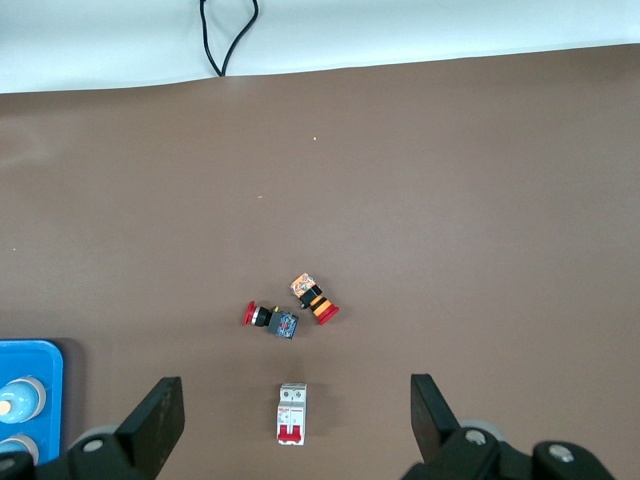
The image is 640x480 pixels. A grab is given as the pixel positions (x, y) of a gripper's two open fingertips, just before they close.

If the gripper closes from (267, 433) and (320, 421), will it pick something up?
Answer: Yes

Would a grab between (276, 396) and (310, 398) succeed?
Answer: Yes

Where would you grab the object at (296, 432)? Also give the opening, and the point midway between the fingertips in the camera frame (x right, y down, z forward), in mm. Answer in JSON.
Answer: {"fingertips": [[273, 411], [313, 411]], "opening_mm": 57, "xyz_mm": [-41, 243, 551]}

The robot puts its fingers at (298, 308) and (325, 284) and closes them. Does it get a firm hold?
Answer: Yes

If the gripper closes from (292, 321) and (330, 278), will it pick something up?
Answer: No

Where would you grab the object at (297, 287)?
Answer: [[299, 310], [327, 286]]

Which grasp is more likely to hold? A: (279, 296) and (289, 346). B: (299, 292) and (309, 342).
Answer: A

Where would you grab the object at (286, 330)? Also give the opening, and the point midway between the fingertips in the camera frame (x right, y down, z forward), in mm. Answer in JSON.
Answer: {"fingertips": [[267, 335], [279, 299]], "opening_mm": 57, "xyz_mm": [-74, 117, 591]}

